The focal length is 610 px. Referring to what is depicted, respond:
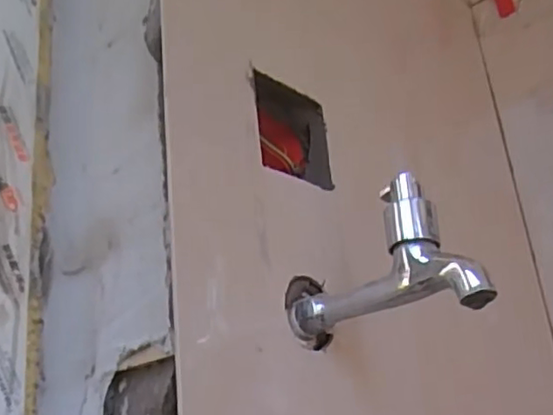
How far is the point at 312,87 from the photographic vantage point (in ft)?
2.97

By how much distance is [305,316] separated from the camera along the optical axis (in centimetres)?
35.9

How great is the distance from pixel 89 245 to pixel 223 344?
5.39 inches

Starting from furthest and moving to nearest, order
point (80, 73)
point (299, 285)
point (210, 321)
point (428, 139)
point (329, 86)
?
point (329, 86) > point (428, 139) > point (80, 73) > point (299, 285) > point (210, 321)

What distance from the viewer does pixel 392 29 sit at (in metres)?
0.86

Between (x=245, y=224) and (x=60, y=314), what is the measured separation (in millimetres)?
150

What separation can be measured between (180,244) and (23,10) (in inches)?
11.57

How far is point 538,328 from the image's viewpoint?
65.6 centimetres

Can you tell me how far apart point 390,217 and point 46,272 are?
24.6 centimetres

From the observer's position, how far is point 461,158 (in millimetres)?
770

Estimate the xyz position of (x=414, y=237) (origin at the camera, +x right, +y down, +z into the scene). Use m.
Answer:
(0.074, 0.016, 0.324)

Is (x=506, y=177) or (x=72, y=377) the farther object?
(x=506, y=177)

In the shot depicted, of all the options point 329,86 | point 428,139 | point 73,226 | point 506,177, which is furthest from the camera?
point 329,86

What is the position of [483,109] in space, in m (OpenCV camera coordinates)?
(0.260, -0.122, 0.760)

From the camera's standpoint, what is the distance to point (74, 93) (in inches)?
18.43

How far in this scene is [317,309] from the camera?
352 millimetres

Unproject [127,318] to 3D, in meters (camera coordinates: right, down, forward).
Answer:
(-0.087, 0.066, 0.365)

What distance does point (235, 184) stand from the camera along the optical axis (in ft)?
1.20

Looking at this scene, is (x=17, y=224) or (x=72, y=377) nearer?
(x=72, y=377)

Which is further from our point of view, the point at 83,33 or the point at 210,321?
the point at 83,33

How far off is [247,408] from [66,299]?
0.17 m

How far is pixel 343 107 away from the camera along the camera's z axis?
88.3 cm

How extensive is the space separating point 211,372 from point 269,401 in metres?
0.04
